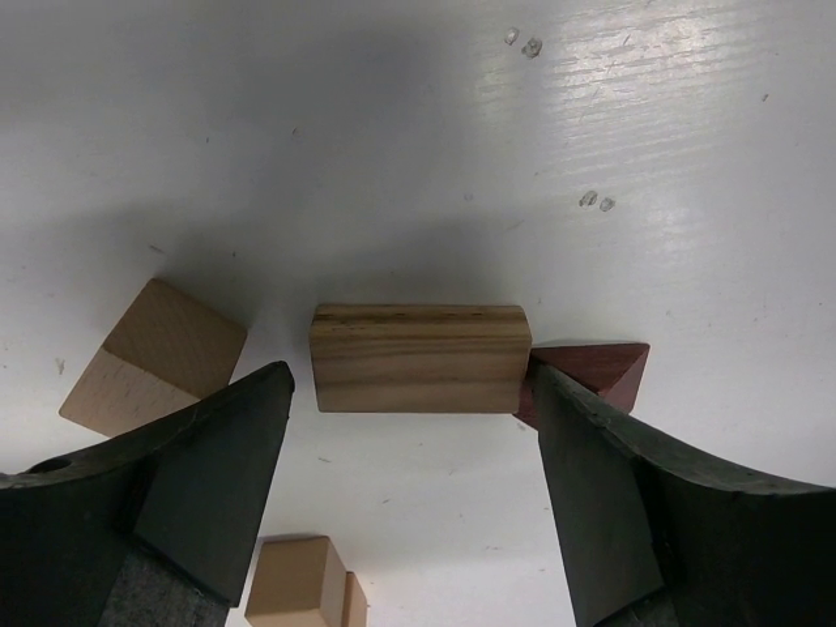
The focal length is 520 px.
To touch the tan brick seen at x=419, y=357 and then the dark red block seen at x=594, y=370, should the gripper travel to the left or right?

Right.

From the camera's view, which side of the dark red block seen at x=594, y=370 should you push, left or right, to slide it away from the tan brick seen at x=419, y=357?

Left.

